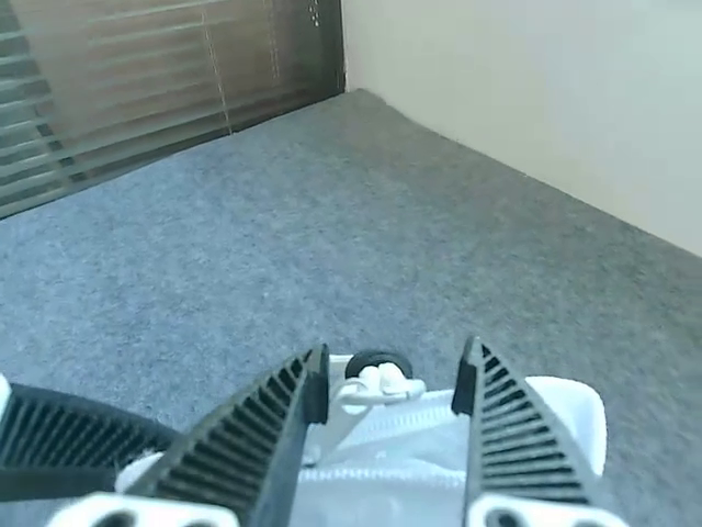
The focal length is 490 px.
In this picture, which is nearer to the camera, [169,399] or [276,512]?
[276,512]

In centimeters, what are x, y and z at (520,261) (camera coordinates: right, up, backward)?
(13.0, 0.2, -41.2)

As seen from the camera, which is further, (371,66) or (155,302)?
(371,66)

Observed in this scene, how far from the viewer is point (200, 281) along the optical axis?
1.372 ft

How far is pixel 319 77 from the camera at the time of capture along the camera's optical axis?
2.562ft

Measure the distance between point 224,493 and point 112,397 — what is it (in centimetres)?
31.3

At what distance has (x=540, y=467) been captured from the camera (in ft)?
0.27

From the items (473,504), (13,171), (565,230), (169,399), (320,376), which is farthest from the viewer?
(13,171)

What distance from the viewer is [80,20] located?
0.57 m

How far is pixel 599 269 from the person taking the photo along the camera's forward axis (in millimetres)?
402

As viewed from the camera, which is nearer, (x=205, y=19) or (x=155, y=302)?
(x=155, y=302)

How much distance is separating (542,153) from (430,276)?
22.0 centimetres

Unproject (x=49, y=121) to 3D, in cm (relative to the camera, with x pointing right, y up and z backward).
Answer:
(-38.0, 17.3, -60.0)

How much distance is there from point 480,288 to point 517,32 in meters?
0.26

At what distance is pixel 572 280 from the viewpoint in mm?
395

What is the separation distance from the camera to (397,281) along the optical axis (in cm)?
40.5

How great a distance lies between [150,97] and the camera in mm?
655

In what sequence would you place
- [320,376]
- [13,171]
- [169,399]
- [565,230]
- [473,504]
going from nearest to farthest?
1. [473,504]
2. [320,376]
3. [169,399]
4. [565,230]
5. [13,171]

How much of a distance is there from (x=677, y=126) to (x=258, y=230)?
1.220ft

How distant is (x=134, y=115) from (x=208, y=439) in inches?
26.30

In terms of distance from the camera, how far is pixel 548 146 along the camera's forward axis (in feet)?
1.69

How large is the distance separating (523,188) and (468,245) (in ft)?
0.32

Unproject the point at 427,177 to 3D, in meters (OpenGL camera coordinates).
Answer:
(0.064, 0.088, -0.499)
